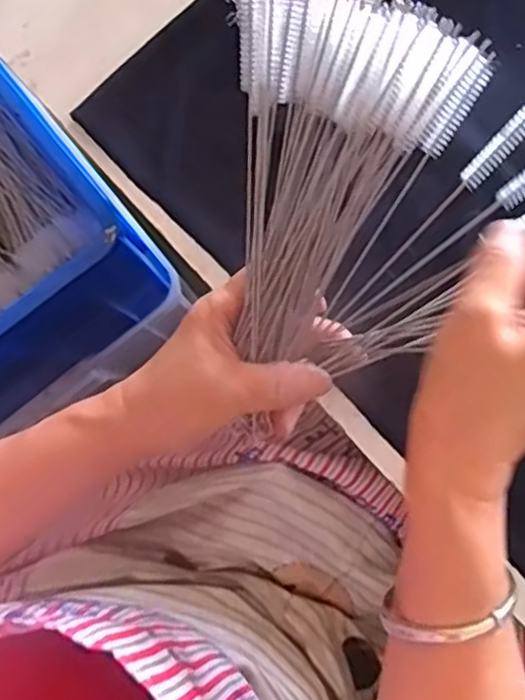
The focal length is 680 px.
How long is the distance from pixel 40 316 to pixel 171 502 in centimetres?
30.3

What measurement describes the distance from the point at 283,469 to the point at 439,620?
0.20 m

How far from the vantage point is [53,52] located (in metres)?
0.51

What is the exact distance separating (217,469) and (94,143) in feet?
0.81

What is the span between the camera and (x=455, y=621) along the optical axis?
0.29 m

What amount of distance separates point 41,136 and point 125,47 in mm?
337

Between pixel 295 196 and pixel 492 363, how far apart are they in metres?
0.14

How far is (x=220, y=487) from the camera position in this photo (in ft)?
1.58

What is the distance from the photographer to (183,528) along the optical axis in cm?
49.5

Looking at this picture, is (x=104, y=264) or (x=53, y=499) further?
(x=104, y=264)

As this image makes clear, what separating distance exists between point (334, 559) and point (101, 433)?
0.636ft

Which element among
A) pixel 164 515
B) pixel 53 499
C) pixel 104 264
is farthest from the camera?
pixel 104 264

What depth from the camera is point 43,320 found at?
743 mm

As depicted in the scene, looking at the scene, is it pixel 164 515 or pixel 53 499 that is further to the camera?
pixel 164 515

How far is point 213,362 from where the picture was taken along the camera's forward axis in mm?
372

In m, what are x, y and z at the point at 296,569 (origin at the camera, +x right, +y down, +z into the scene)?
(0.027, 0.139, 0.499)

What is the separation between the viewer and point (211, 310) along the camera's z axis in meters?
0.38

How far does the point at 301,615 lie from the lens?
1.612 ft

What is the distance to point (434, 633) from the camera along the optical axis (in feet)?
0.97

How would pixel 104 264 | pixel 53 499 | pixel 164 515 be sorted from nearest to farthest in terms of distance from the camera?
1. pixel 53 499
2. pixel 164 515
3. pixel 104 264

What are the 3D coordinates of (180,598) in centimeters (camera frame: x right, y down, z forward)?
(-4.4, 14.4, 47.6)

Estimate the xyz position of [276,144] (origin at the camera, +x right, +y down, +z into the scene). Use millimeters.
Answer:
(6, -103, 332)
